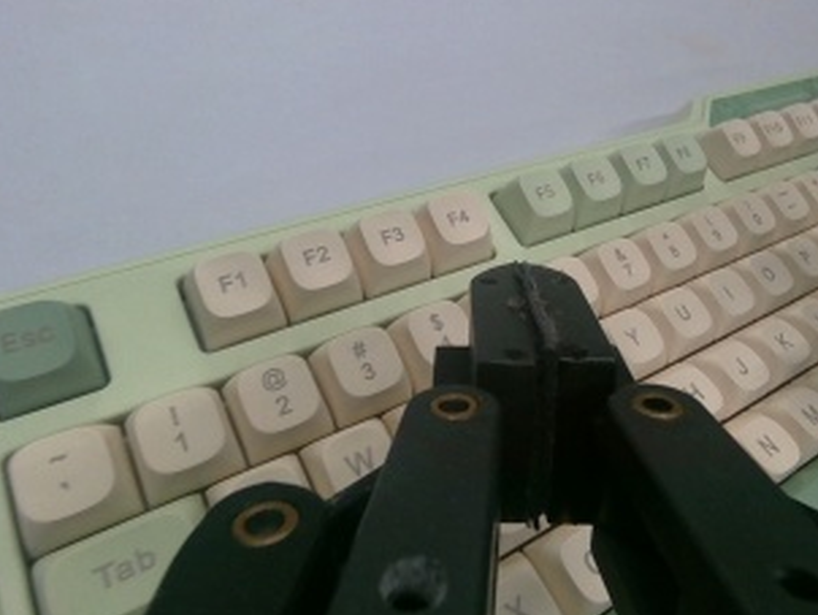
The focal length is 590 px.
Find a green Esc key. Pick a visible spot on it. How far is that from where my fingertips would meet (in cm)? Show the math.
Where the fingertips would meet: pixel (510, 316), depth ~ 11.2 cm
Green Esc key: pixel (36, 345), depth ~ 10.7 cm
Forward = object depth - fingertip depth = 10.7 - 11.2 = -0.5 cm
Right of the fingertips ~ -8.7 cm
Down from the fingertips ~ 0.5 cm
Total distance = sqrt(forward**2 + right**2 + down**2) = sqrt((-0.5)**2 + (-8.7)**2 + 0.5**2) = 8.7 cm
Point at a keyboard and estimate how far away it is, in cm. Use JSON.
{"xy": [188, 375], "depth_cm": 12.1}
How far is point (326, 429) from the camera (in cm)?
12.0
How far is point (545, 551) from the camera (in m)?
0.115
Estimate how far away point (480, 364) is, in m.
0.078
